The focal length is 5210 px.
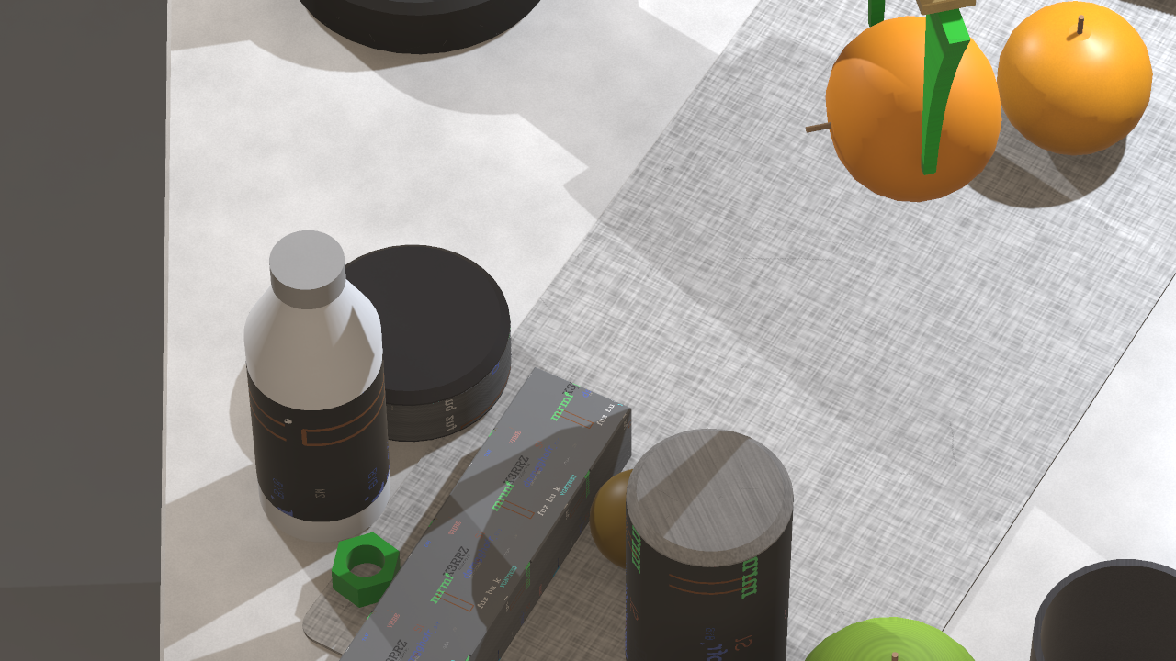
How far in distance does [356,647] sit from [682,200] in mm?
293

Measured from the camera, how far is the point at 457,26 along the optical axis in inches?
91.59

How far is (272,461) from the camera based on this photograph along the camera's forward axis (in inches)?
84.53

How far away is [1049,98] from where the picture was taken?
2.26 meters

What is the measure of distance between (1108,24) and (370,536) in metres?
0.40

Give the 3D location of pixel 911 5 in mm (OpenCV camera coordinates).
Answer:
(147, -147, 2357)

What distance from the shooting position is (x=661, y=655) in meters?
2.09

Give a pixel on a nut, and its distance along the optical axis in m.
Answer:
(357, 555), 2.169 m

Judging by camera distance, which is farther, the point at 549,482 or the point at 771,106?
the point at 771,106

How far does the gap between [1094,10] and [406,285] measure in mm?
327

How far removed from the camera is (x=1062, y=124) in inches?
89.17

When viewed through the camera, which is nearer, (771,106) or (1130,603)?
(1130,603)

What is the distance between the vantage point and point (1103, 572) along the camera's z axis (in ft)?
6.78

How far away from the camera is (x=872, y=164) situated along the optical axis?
81.73 inches

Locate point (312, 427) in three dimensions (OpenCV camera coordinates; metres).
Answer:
(-0.112, 0.039, 2.115)

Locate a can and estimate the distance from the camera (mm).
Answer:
(707, 550), 2031 mm

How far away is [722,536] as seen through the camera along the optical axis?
203.5 centimetres

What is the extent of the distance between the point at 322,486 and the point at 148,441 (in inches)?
45.67
